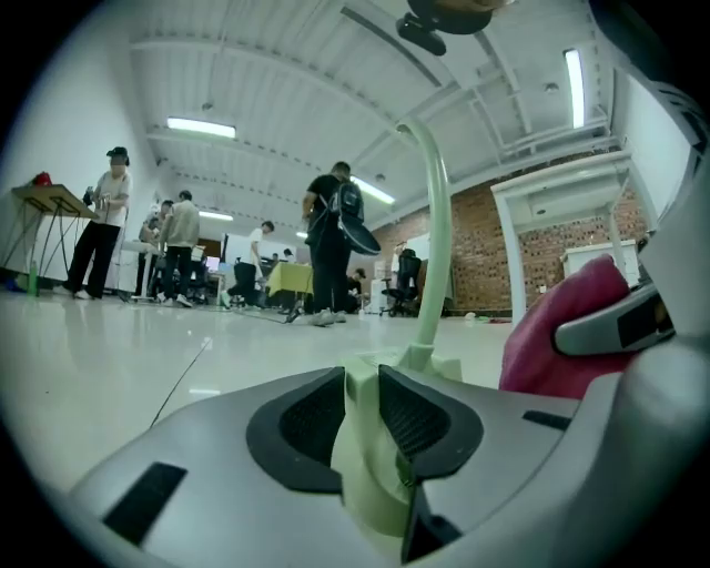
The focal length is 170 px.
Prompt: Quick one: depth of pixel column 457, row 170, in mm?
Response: about 2777 mm

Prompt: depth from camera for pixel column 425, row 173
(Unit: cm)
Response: about 303.0 cm

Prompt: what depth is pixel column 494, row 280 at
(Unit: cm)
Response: about 231.7 cm

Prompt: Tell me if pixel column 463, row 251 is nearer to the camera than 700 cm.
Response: yes

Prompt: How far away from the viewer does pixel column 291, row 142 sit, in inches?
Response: about 93.5 in

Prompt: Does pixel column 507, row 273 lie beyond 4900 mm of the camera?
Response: no

